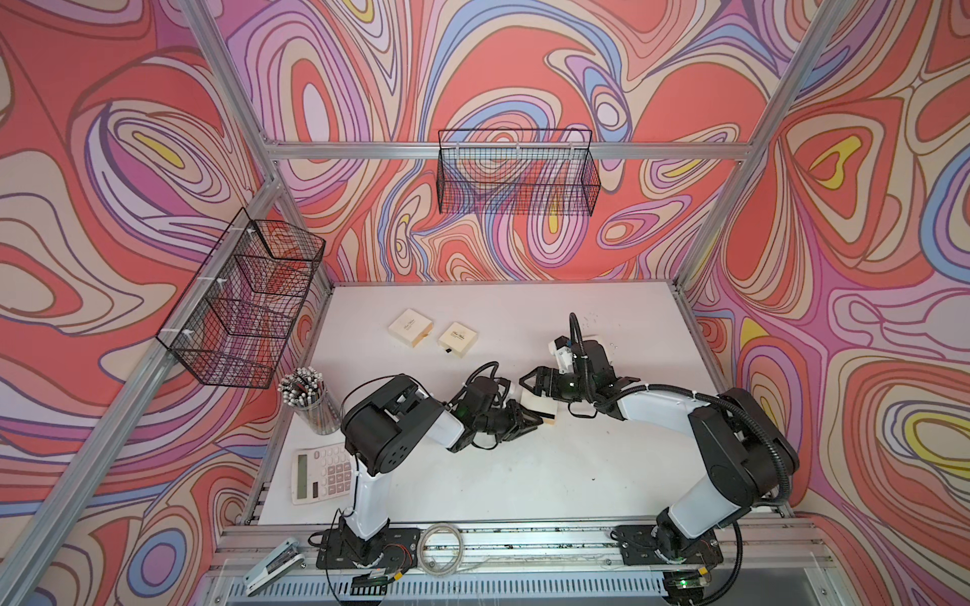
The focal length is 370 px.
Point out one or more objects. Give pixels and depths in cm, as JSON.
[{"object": "white stapler on rail", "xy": [288, 557], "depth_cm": 71.0}, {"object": "small cream jewelry box", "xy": [457, 339], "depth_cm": 104.3}, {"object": "coiled clear cable", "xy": [457, 536], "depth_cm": 74.6}, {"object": "cream jewelry box", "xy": [411, 326], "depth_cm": 106.5}]
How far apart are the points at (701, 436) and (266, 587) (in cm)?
81.3
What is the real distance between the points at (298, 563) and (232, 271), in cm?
59.3
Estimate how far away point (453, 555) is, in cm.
73.5
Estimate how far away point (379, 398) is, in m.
0.552
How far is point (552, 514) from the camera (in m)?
0.793
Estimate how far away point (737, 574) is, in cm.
70.1
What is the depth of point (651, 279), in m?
1.269
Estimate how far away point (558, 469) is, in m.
0.854
